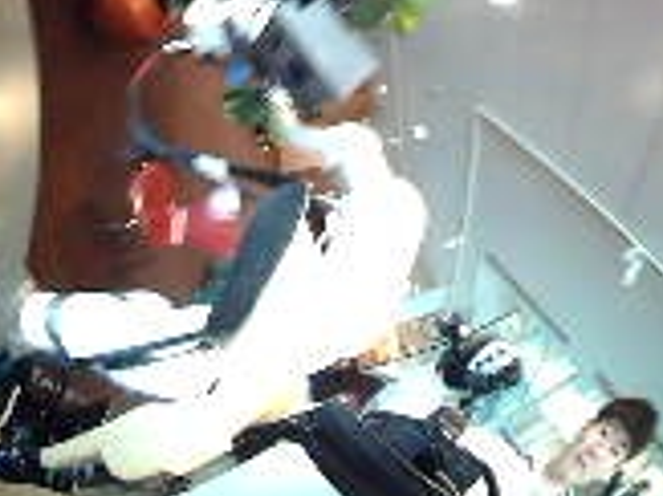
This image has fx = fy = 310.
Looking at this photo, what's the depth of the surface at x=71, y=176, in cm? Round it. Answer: Roughly 129 centimeters.
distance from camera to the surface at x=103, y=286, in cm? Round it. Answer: Roughly 155 centimeters from the viewpoint.
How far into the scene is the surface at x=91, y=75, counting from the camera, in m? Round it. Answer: It's 1.34 meters away.
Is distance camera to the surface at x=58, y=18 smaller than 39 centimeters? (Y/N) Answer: N
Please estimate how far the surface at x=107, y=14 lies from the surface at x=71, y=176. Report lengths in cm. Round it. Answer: Around 94 centimeters.
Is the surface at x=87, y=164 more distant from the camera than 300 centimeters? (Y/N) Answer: N
